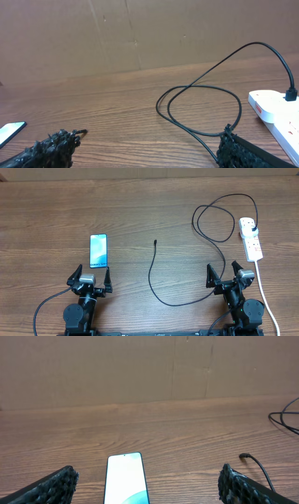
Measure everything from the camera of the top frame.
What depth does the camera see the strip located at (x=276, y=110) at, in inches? The strip located at (x=276, y=110) sits 10.0 inches from the camera.
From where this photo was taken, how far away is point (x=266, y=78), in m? Looking through the camera, point (x=266, y=78) is about 0.420 meters away.
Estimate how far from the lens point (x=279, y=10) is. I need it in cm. Measured from the camera, point (x=279, y=10) is 47.1 centimeters away.
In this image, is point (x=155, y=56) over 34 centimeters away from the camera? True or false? true
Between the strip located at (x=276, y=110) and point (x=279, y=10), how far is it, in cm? The real-world distance between point (x=279, y=10) and the strip located at (x=276, y=110) is approximately 39.8 centimeters.
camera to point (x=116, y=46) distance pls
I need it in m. Point (x=116, y=46) sits 0.629 meters from the camera.
